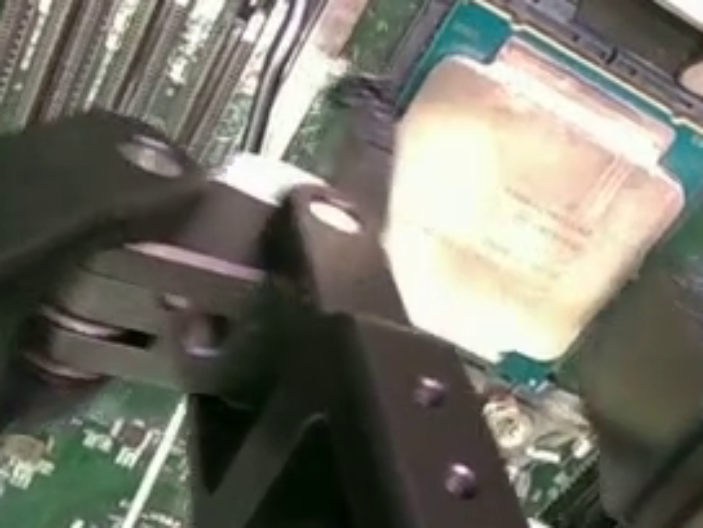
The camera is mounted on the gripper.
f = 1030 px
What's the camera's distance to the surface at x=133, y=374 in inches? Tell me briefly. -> The depth of the surface at x=133, y=374 is 4.1 inches.
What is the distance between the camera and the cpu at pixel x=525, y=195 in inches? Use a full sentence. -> The z-distance from the camera to the cpu at pixel x=525, y=195 is 5.9 inches.
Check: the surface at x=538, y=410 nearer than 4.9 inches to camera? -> nope
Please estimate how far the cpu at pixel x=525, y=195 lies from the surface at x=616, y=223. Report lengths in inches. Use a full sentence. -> A straight line from the cpu at pixel x=525, y=195 to the surface at x=616, y=223 would be 0.6 inches long.
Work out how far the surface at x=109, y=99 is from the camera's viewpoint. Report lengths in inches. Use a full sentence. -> From the look of it, the surface at x=109, y=99 is 6.1 inches from the camera.
